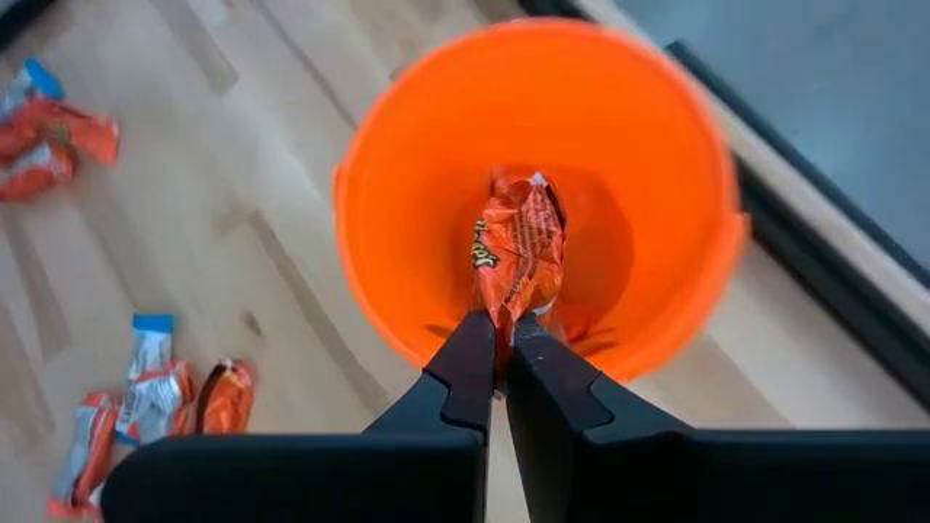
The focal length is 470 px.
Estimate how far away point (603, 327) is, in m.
0.23
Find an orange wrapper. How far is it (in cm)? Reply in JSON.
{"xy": [518, 241], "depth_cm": 11.4}
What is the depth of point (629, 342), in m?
0.18
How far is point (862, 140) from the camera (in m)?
0.98
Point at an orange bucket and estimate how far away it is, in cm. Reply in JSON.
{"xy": [547, 95], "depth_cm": 21.7}
